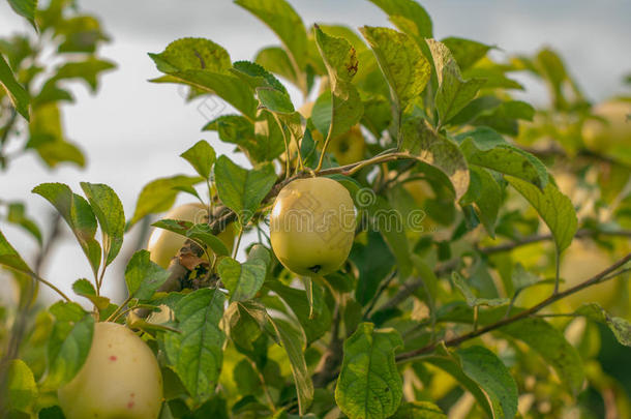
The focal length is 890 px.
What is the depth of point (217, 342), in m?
0.60
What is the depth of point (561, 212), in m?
0.77
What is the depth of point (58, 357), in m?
0.56
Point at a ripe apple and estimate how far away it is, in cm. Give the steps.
Pixel: (312, 226)
Opposite edges: (307, 275), (318, 178)
Size in the image = sqrt((318 - 307)**2 + (275 - 178)**2) = 98 px
Real size ~ 7.0 cm
Depth = focal length * real size / size in the image = 890 * 7.0 / 98 = 63.6 cm
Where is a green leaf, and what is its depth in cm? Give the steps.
Pixel: (340, 82)
Opposite edges: (332, 36), (347, 130)
Size in the image = sqrt((347 - 332)**2 + (130 - 36)**2) = 95 px
Real size ~ 6.9 cm
Depth = focal length * real size / size in the image = 890 * 6.9 / 95 = 64.6 cm
